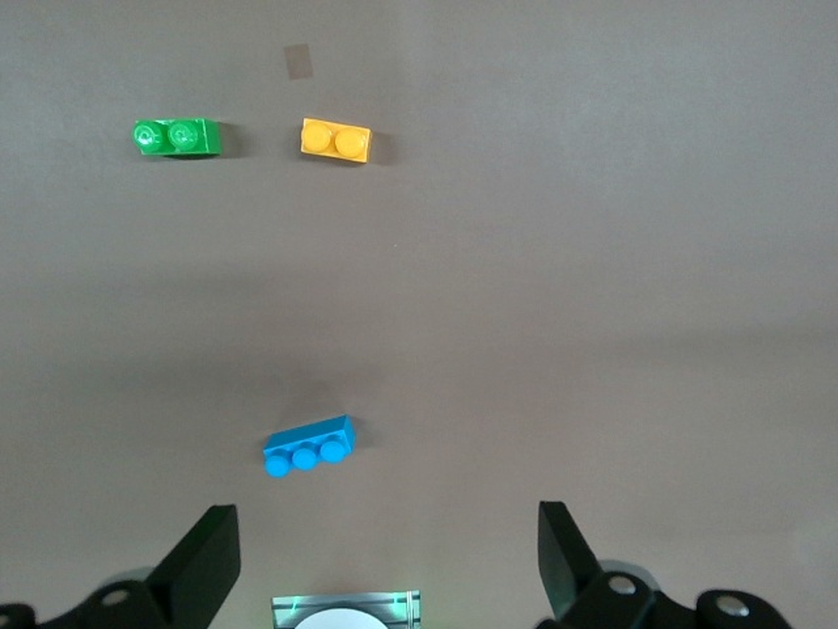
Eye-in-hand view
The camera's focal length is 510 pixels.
Q1. Would shifting the blue brick at (304, 446) to the right, in the camera's view, reduce its clearance from the green brick at (178, 136)?
A1. no

Q2. A tool is carried from the yellow block at (324, 138) straight over to the green brick at (178, 136). Does it head left or right in the picture?
A2. left

Q3. Tearing strips off a print of this image starting at its bottom, which of the blue brick at (304, 446) or the yellow block at (324, 138) is torn away first?
A3. the blue brick

